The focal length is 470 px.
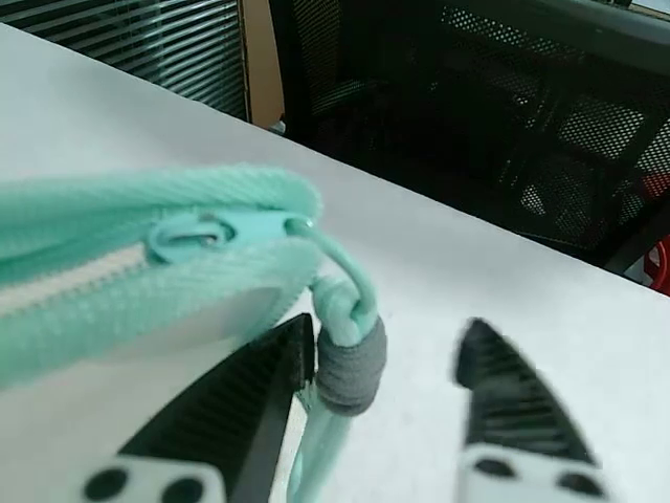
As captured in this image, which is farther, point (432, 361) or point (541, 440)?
point (432, 361)

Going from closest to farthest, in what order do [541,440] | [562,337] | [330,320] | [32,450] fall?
1. [541,440]
2. [330,320]
3. [32,450]
4. [562,337]

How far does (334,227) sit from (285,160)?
8.3 cm

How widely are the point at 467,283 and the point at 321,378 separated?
0.780 ft

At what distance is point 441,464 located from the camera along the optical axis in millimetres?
259

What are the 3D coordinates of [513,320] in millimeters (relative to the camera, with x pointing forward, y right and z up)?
(336, 120, -48)

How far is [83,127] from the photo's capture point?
0.388 m

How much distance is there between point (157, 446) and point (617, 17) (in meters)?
0.374

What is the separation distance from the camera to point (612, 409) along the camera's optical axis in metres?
0.302

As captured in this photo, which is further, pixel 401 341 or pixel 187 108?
pixel 187 108

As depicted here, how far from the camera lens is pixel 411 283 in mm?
341

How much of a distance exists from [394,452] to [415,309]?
0.326ft

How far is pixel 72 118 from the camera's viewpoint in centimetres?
39.3

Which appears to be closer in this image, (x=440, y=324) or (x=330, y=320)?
(x=330, y=320)

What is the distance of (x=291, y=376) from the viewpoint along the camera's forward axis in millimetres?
119

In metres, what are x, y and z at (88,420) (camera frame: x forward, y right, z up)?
(0.253, -0.137, -0.090)

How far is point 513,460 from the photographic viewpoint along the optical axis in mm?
79

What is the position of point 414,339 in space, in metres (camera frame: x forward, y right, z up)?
(0.310, 0.046, -0.057)

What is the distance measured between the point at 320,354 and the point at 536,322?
0.821 ft

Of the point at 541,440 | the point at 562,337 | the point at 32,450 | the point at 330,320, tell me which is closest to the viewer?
the point at 541,440

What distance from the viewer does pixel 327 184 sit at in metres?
0.393

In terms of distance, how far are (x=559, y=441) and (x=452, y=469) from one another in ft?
0.640

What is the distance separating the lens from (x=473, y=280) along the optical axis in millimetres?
354
